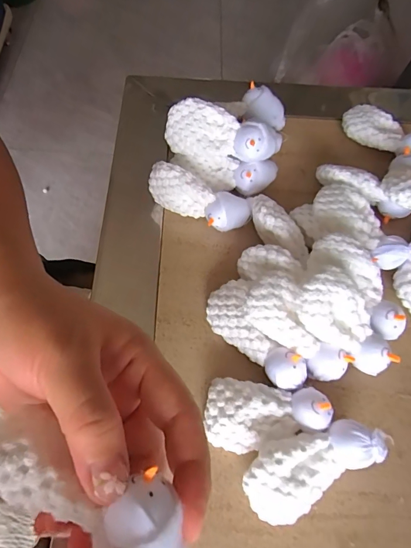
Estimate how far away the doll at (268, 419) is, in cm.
22.9
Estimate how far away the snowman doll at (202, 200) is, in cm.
29.7
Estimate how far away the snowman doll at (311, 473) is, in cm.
21.8
